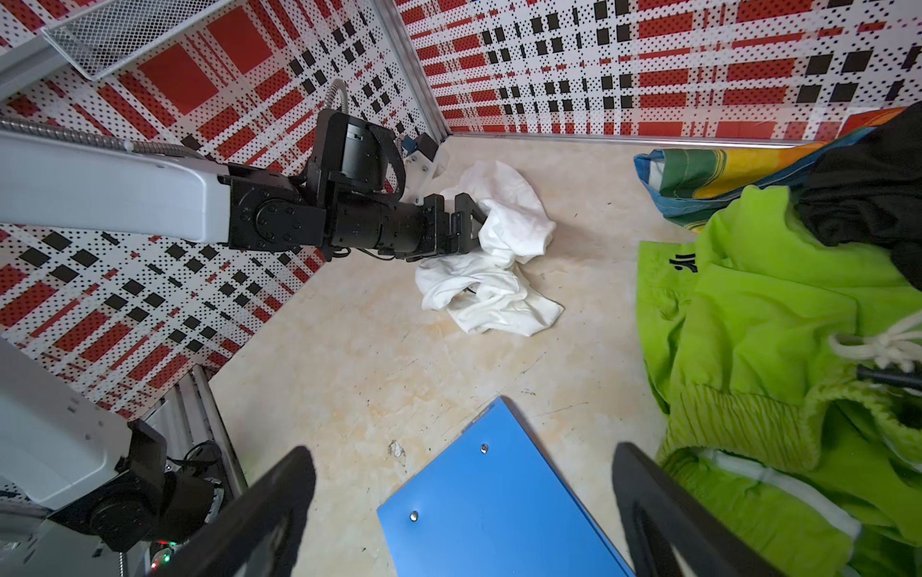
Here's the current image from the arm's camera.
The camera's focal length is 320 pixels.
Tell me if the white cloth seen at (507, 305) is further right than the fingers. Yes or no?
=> Yes
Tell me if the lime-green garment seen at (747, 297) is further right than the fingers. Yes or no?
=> Yes
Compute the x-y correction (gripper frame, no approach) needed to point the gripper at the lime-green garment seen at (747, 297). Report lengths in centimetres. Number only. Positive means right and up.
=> (22.8, -3.9)
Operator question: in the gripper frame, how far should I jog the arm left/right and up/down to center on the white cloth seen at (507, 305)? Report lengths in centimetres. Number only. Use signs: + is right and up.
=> (5.6, -12.0)
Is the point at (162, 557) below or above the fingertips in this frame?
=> Below
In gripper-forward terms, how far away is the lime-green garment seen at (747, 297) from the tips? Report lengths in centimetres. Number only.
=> 16.2
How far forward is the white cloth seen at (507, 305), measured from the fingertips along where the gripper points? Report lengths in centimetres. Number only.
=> 28.8
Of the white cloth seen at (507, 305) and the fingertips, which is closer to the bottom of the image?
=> The fingertips
